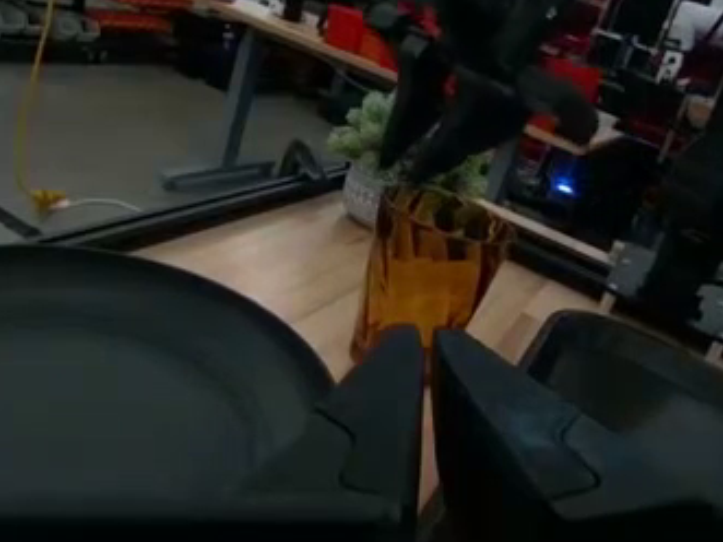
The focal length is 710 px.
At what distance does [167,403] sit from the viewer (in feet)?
1.229

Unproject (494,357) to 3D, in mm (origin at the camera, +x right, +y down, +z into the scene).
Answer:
(17, 11, 92)

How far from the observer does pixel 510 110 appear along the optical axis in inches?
17.04

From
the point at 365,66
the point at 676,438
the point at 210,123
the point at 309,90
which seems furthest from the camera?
the point at 309,90

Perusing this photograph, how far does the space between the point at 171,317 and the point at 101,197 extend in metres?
2.547

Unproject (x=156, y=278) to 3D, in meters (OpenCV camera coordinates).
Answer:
(-0.128, 0.004, 0.442)

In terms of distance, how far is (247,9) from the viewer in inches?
118.31

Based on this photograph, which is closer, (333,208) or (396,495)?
(396,495)

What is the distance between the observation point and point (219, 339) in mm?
427

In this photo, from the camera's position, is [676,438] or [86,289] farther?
[676,438]

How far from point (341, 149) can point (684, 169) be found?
324 millimetres

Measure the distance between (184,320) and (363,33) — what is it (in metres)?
2.399

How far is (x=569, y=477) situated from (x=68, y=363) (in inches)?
14.29

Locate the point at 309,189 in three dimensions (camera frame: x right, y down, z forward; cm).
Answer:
(-5.5, -8.7, 74.6)

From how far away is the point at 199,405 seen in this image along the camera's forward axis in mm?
381

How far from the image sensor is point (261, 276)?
0.549 metres

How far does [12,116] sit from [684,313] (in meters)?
3.353

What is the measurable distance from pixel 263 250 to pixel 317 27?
8.499 feet

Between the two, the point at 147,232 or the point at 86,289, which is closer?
the point at 86,289

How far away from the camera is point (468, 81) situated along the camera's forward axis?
0.430m

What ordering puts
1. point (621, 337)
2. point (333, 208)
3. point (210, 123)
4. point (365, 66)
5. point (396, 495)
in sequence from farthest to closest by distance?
point (210, 123) > point (365, 66) > point (333, 208) > point (621, 337) > point (396, 495)

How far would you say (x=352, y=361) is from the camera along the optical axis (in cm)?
47.8

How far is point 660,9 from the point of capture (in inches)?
144.35
